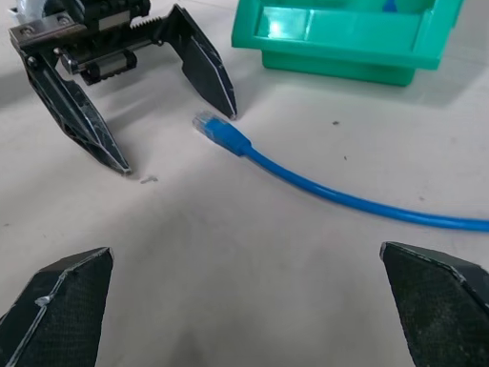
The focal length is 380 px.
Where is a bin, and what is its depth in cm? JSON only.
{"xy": [340, 44], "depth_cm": 21.1}
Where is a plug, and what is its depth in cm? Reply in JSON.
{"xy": [216, 132], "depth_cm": 19.6}
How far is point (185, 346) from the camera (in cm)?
12.3
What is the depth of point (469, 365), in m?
0.067
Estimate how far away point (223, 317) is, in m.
0.129
